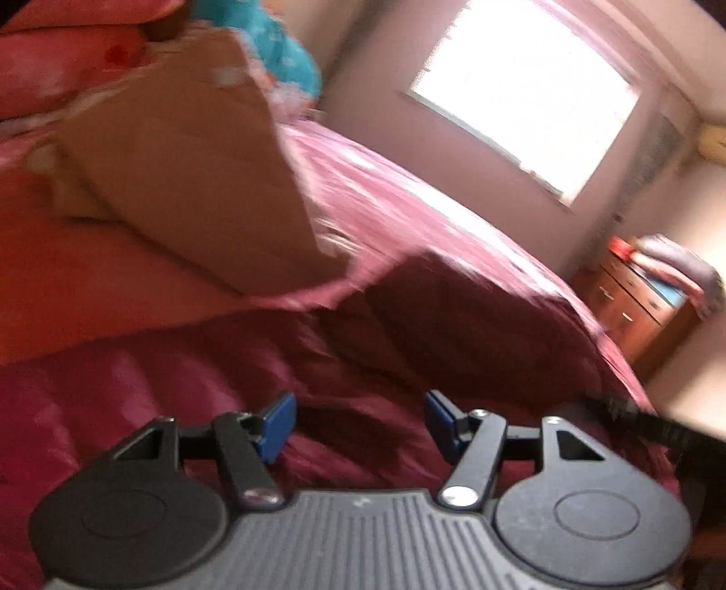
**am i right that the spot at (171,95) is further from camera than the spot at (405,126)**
no

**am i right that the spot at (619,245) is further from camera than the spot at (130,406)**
yes

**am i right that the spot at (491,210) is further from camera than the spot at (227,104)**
yes

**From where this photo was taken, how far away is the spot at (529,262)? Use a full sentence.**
From the lens, the spot at (529,262) is about 1117 mm away.

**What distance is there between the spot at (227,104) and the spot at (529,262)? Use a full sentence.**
The vector from the spot at (227,104) to the spot at (529,262) has a length of 1170 mm.

